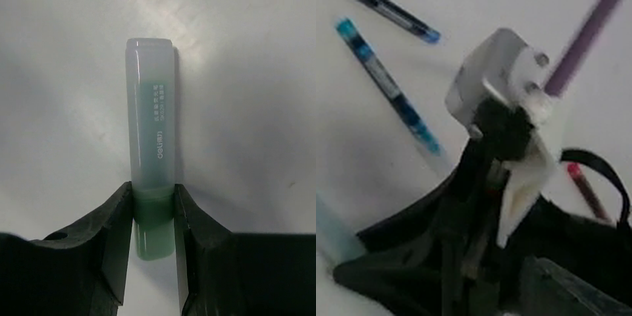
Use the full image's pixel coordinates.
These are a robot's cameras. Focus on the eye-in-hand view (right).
farther from lens, point column 375, row 250 or point column 603, row 226:
point column 375, row 250
depth reading for point column 600, row 267:
28.0 cm
nearer to lens (point column 411, row 138 / point column 566, row 215):
point column 566, row 215
point column 600, row 267 / point column 603, row 226 distance:
2.5 cm
